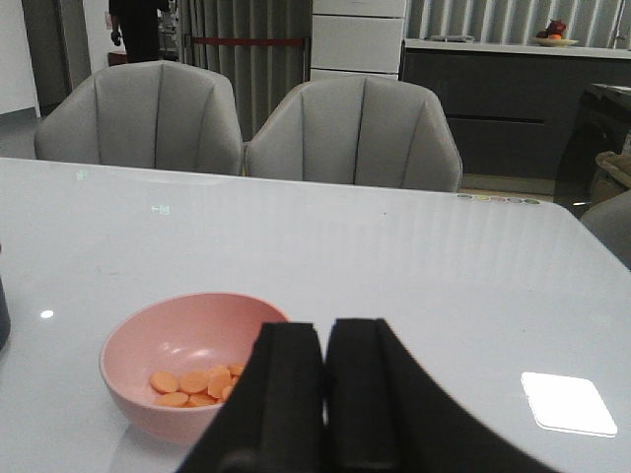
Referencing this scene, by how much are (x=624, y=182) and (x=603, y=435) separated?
1.247 m

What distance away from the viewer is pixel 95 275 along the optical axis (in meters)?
0.539

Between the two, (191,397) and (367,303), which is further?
(367,303)

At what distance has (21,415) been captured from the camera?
350 mm

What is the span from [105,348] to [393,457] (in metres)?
0.306

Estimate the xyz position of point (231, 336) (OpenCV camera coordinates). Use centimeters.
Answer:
(-6.9, 9.4, 41.0)

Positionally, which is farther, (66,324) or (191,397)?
(66,324)

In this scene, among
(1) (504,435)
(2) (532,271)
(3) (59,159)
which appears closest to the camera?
(1) (504,435)

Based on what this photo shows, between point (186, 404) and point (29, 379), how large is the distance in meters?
0.136

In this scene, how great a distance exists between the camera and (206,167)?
1131mm

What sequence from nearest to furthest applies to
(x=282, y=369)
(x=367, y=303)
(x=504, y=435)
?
(x=282, y=369) < (x=504, y=435) < (x=367, y=303)

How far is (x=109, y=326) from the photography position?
45.3 centimetres

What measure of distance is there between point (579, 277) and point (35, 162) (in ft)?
3.071

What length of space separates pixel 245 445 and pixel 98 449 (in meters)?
0.311

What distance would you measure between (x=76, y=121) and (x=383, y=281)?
0.907 metres

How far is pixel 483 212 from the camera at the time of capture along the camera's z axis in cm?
77.5

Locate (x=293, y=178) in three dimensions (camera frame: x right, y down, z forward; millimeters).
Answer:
(-46, -108, 1127)

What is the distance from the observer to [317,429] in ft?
0.256

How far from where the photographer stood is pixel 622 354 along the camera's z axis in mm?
448

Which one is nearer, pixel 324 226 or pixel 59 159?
pixel 324 226

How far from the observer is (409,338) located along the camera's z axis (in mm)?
455

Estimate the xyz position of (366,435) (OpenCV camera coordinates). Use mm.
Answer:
(9, 34, 78)

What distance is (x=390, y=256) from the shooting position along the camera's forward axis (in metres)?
0.613
